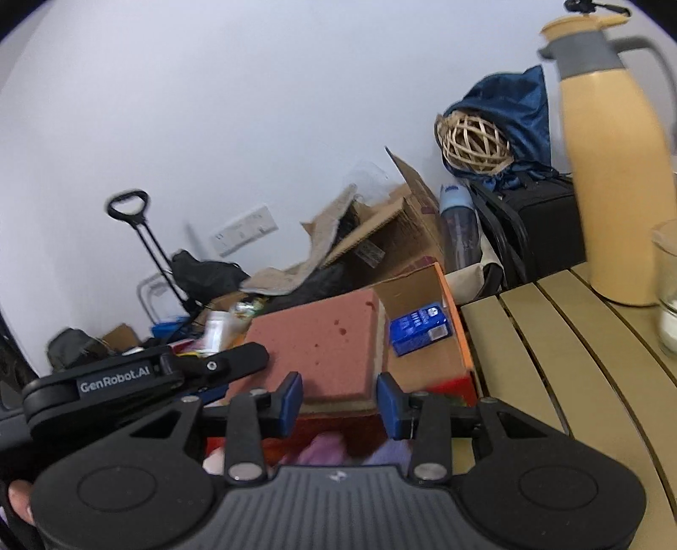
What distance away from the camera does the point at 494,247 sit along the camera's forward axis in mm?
465

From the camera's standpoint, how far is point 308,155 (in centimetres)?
87.8

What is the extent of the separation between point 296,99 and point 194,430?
0.98 meters

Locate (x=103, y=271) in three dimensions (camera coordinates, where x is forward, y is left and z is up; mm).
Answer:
(1194, 1131, 164)

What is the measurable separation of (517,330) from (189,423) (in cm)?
35.0

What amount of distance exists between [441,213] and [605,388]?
1.392 ft

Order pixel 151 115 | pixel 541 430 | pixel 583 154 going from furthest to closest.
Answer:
pixel 151 115
pixel 583 154
pixel 541 430

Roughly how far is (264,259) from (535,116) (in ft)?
3.08

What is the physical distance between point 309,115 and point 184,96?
1.557 ft

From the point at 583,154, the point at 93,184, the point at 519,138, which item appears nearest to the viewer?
the point at 583,154

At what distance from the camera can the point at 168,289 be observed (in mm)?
1179

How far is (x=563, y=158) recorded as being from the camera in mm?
713

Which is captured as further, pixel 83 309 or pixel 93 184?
pixel 83 309

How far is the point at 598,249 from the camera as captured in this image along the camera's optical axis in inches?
9.97

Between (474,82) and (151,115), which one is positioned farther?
(151,115)

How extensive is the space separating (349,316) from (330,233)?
470mm

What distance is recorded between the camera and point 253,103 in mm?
817

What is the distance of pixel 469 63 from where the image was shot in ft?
2.15

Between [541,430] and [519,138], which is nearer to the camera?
[541,430]

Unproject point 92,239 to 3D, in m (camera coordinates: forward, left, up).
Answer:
(1.124, 1.164, 0.313)

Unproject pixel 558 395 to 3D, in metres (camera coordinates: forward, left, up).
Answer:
(0.217, -0.190, -0.078)

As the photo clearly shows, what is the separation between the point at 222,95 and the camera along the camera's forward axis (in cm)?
80.8

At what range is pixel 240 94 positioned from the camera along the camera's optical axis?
0.80 m
